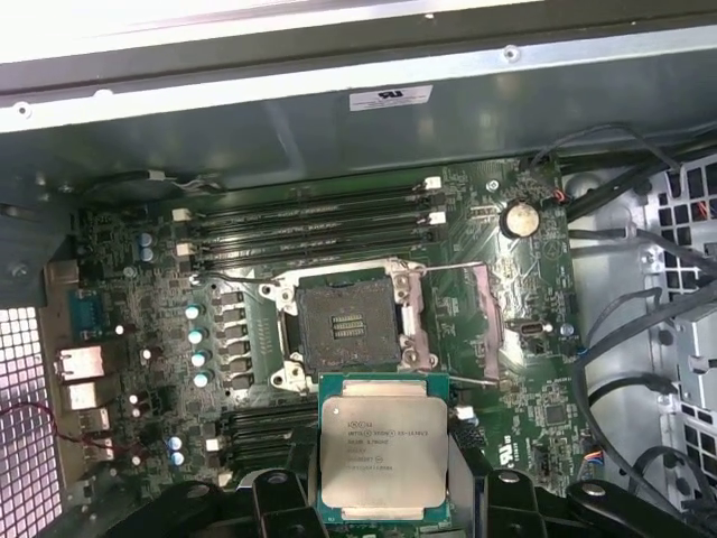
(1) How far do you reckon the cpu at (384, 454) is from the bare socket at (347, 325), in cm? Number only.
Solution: 13.1
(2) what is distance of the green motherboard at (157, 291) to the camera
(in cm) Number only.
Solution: 27.4
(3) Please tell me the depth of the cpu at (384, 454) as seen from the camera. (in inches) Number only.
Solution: 5.7
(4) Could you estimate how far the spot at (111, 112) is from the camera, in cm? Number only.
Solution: 12.4
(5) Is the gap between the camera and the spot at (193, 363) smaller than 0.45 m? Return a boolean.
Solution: True
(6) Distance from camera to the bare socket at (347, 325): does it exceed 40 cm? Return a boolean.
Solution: False
